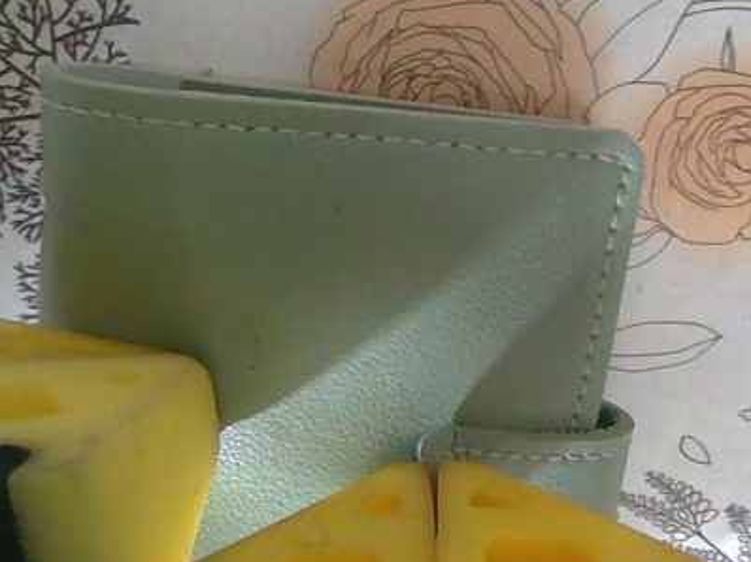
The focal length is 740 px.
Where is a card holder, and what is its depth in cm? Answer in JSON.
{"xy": [389, 278], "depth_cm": 9.2}
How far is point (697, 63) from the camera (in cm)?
10.4
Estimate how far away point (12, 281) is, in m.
0.11
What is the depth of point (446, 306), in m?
0.09
